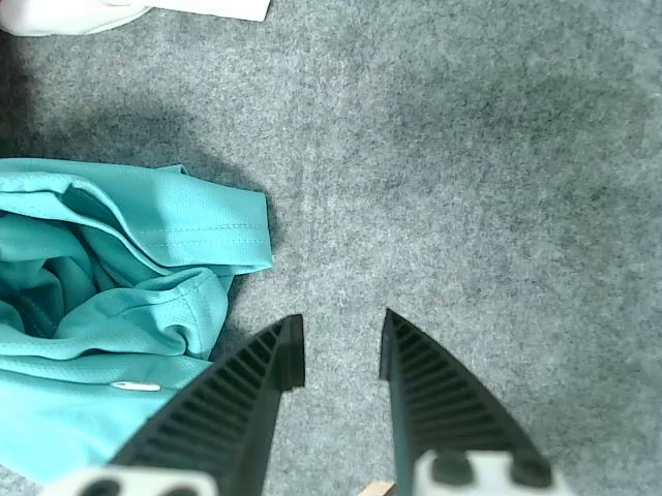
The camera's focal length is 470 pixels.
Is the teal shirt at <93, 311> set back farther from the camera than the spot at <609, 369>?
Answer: No.
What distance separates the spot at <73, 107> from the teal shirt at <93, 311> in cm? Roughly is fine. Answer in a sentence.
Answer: The direct distance between the spot at <73, 107> and the teal shirt at <93, 311> works out to 9 cm.
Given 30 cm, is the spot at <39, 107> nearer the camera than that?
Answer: Yes.
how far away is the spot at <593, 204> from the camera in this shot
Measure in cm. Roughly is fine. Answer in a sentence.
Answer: Along the camera's viewing axis, the spot at <593, 204> is 21 cm out.
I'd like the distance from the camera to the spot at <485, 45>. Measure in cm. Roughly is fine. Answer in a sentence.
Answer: The photo places the spot at <485, 45> at a depth of 20 cm.
